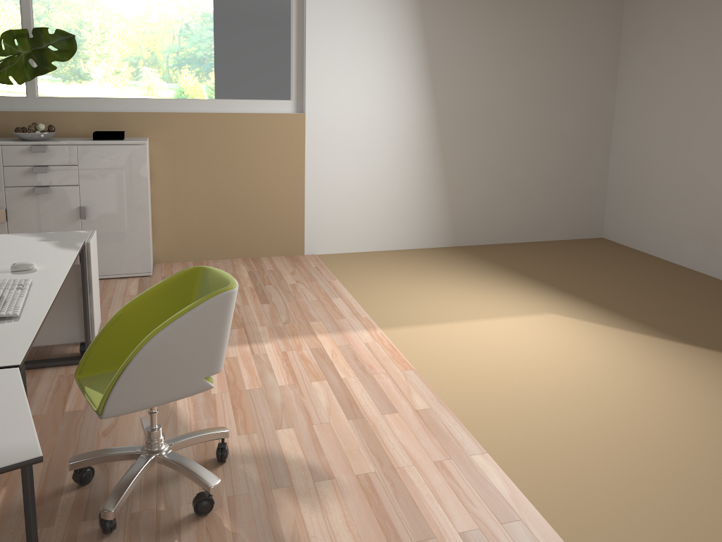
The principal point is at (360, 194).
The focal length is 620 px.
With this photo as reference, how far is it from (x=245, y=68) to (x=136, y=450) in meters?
3.69

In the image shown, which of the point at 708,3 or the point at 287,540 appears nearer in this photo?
the point at 287,540

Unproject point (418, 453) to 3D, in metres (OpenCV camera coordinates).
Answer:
(0.25, 1.12, 2.68)

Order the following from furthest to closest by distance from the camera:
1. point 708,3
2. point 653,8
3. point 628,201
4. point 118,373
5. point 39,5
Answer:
1. point 628,201
2. point 653,8
3. point 708,3
4. point 39,5
5. point 118,373

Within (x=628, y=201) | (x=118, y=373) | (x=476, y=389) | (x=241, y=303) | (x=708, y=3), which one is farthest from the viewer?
(x=628, y=201)

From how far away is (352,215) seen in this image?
19.2 feet

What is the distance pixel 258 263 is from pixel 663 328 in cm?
321

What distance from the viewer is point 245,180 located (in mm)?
5491

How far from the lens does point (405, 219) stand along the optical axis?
19.7ft

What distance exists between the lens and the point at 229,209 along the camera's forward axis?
549 centimetres

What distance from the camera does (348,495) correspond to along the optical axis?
239 cm

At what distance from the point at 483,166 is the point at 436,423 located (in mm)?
3618

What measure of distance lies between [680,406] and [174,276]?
2.55 meters

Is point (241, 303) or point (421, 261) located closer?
point (241, 303)

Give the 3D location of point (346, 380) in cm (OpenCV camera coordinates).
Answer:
(-8, 100, 332)

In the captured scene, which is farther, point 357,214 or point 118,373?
point 357,214

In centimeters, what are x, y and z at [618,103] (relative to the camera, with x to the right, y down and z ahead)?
(267, -94, 645)

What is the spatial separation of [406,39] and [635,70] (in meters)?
2.38

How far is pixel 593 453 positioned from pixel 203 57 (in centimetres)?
420

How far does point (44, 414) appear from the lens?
2.92 m

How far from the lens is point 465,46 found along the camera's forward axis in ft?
19.3

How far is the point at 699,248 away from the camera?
550cm

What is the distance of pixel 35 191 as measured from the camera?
4.63 meters
